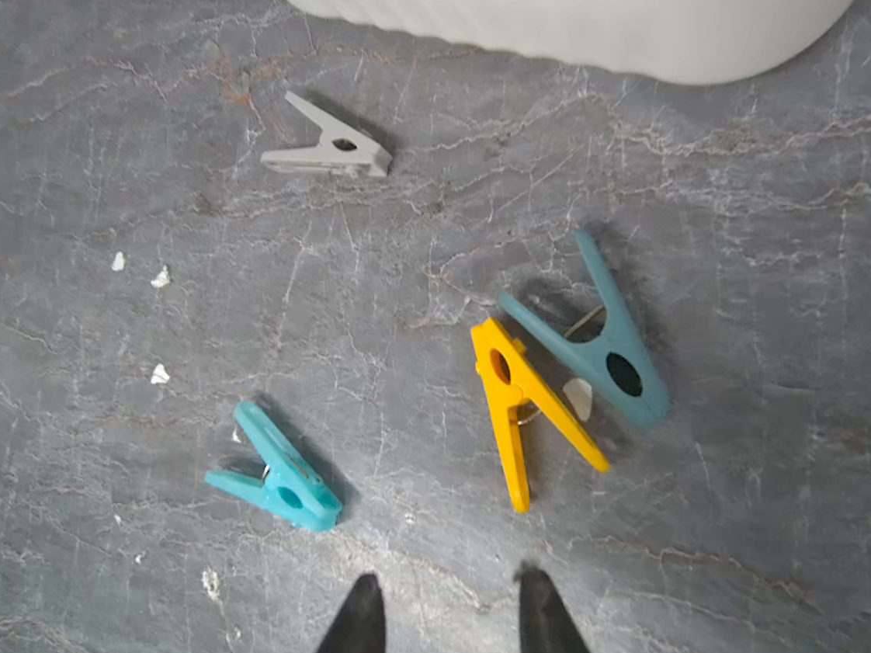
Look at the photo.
Which is closer to the gripper's fingertips, the grey clothespin located at 345,153 or the yellow clothespin located at 515,386?
yellow clothespin
Moving the white plastic storage box located at 665,14 horizontally to reach the grey clothespin located at 345,153: right or left?
left
Which way, up or down in the image, would the white plastic storage box located at 665,14 have to slide to end up at the yellow clothespin located at 515,386?
down
